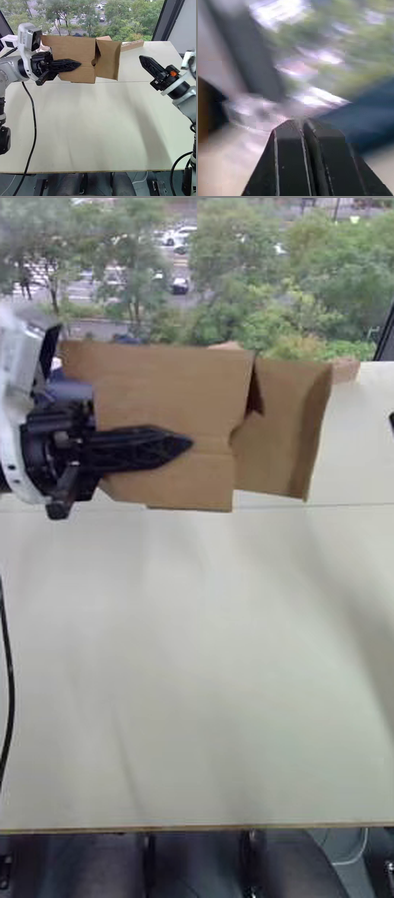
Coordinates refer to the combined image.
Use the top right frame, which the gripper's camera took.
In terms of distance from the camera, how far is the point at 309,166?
0.236ft

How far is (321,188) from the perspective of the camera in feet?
0.222

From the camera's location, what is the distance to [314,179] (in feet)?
0.232

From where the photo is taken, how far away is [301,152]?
0.075 meters

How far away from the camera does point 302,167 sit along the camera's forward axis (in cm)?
7.1

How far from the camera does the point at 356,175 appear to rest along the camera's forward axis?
0.070 m

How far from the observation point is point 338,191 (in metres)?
0.066

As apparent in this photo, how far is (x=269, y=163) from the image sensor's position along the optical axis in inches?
2.86

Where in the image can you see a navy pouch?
[379, 111]
